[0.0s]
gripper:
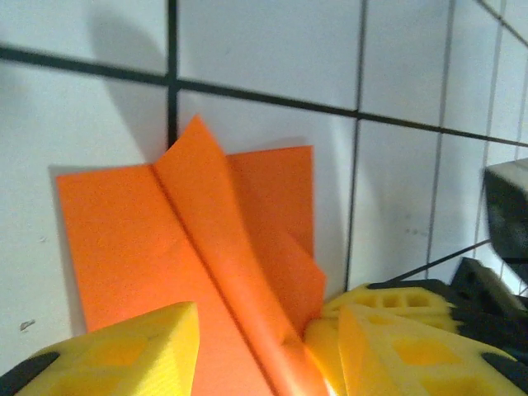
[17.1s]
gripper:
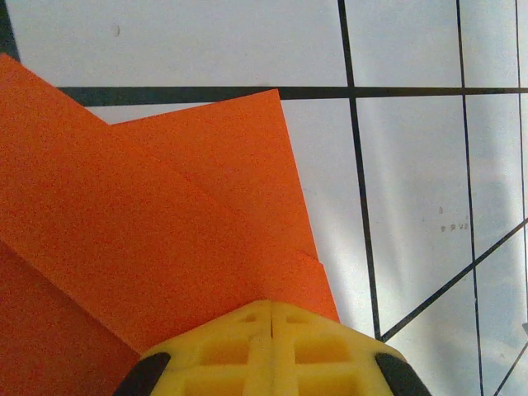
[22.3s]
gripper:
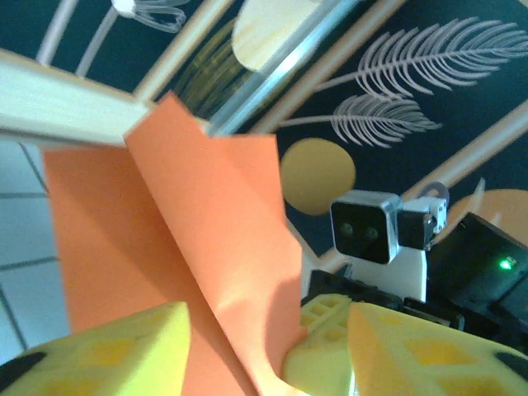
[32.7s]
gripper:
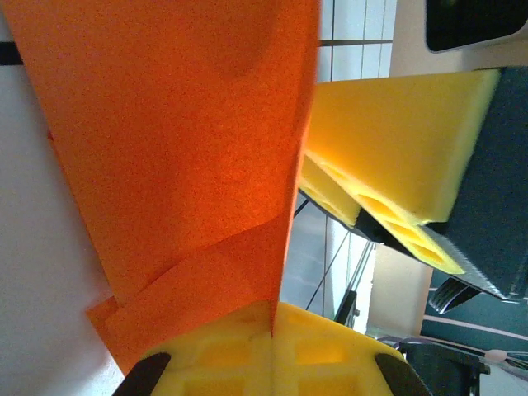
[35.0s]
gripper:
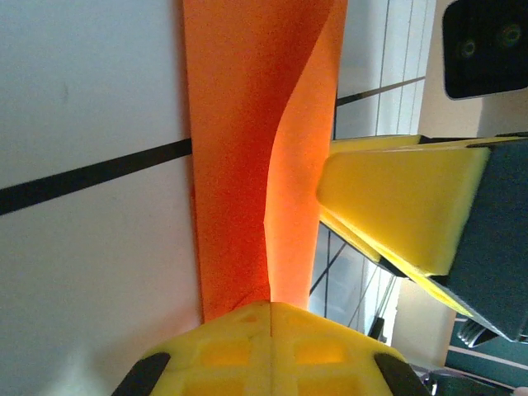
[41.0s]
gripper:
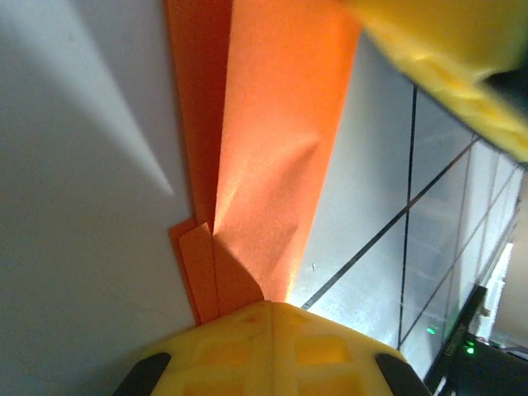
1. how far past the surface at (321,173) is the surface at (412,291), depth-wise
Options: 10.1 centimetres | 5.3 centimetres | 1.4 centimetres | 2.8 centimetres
10.1 centimetres
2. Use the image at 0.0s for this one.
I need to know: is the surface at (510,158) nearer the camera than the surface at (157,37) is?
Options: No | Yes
No
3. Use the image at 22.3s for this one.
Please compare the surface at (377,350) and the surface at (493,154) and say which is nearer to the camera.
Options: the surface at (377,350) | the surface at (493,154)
the surface at (377,350)
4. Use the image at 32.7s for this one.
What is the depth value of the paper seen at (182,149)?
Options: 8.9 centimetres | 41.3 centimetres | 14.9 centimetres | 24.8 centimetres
8.9 centimetres
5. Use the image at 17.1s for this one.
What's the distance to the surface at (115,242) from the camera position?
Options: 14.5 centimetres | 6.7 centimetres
6.7 centimetres
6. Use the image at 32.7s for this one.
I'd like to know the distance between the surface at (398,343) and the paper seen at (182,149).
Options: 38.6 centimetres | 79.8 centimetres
38.6 centimetres
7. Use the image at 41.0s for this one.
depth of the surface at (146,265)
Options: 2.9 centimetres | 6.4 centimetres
6.4 centimetres
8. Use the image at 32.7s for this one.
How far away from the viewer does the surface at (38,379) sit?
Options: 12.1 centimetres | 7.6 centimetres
7.6 centimetres
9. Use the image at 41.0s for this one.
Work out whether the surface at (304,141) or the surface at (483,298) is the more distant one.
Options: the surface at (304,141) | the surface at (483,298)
the surface at (483,298)
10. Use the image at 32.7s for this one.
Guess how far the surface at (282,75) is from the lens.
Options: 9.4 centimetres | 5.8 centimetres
9.4 centimetres
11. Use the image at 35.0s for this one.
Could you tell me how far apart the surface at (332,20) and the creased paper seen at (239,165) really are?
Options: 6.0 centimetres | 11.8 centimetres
6.0 centimetres
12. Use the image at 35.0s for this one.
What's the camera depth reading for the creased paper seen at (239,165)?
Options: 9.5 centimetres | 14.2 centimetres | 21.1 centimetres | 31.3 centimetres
9.5 centimetres
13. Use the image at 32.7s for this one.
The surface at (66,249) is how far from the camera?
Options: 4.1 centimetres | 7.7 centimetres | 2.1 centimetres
7.7 centimetres
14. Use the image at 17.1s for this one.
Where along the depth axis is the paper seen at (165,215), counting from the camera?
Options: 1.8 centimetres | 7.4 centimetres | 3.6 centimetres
7.4 centimetres
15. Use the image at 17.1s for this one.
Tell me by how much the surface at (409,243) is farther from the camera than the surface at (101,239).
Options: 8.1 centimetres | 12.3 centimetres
8.1 centimetres
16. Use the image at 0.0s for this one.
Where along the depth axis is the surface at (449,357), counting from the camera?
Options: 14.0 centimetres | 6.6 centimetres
6.6 centimetres
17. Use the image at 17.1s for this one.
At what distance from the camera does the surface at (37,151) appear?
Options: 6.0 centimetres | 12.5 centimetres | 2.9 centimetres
6.0 centimetres
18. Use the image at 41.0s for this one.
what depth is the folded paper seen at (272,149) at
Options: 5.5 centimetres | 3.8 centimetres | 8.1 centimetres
8.1 centimetres
